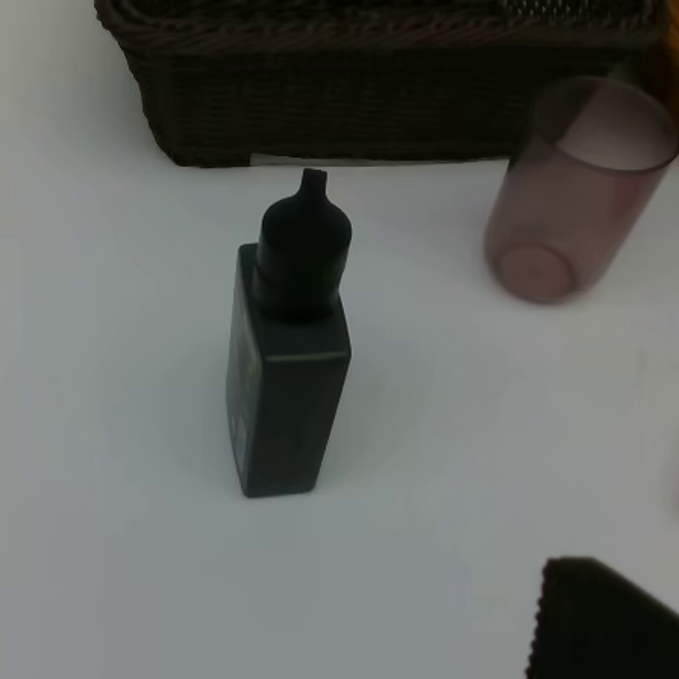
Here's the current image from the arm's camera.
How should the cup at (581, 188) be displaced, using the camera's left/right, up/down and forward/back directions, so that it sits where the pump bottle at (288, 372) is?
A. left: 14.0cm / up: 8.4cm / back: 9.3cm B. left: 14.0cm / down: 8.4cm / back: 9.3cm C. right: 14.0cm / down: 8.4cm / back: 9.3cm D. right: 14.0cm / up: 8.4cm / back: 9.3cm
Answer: B
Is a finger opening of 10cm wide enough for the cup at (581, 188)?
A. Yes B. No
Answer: A
